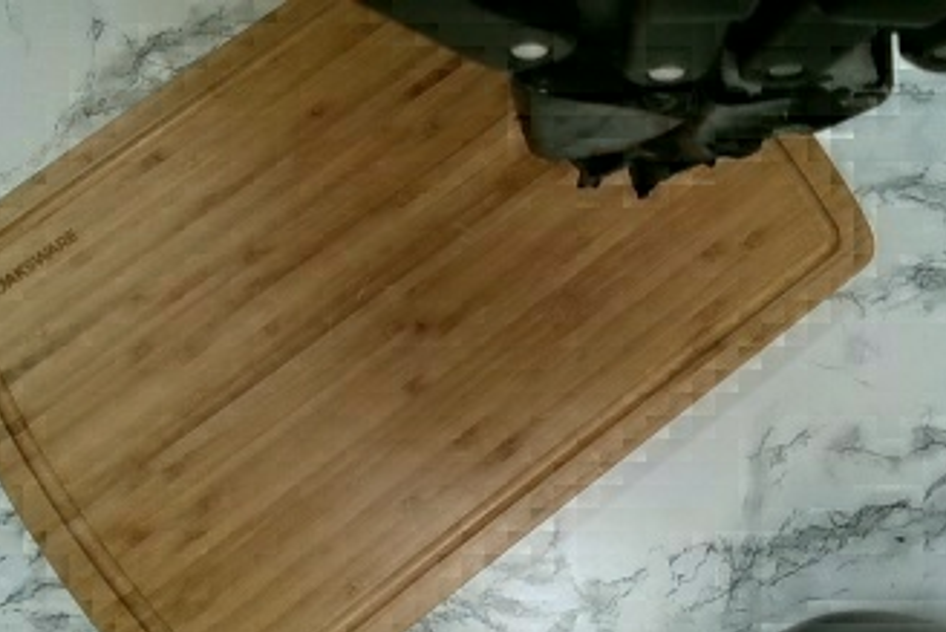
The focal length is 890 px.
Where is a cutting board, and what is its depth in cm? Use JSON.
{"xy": [387, 376], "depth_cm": 43.1}
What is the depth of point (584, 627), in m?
0.41
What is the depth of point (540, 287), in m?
0.44
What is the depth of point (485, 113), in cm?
45.9
